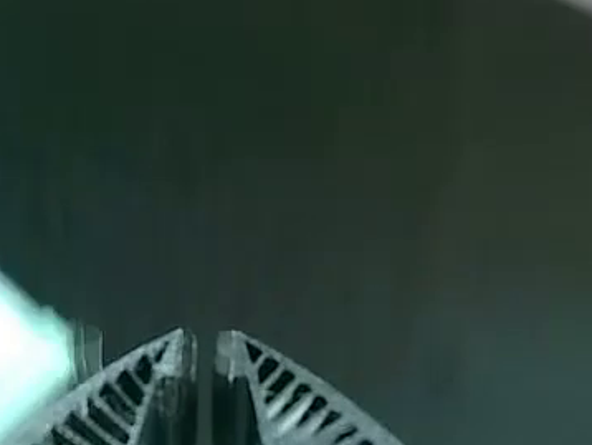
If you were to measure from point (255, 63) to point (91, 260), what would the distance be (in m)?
0.126

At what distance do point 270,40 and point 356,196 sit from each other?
8.7cm

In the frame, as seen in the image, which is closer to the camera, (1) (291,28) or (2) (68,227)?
(2) (68,227)

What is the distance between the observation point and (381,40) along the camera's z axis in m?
0.364

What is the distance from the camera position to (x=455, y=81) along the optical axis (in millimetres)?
367

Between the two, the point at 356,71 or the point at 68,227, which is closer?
the point at 68,227

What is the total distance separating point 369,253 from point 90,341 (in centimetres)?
11.3

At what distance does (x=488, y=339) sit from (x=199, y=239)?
116mm

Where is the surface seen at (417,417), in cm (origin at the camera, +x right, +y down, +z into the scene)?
(4.2, 6.7, 25.9)

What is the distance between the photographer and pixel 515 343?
11.44 inches

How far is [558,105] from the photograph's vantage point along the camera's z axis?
388mm

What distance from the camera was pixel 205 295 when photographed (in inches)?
9.96

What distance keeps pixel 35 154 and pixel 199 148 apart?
62mm

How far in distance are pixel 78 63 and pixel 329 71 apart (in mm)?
112

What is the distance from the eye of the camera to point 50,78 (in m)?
0.282

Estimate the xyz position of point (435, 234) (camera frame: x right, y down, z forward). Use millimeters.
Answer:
(57, 5, 308)

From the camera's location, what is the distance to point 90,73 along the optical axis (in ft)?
0.952

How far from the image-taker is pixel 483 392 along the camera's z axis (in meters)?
0.273

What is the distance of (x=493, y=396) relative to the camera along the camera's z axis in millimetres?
274

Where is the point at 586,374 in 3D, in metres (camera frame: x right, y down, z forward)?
(0.112, 0.059, 0.296)
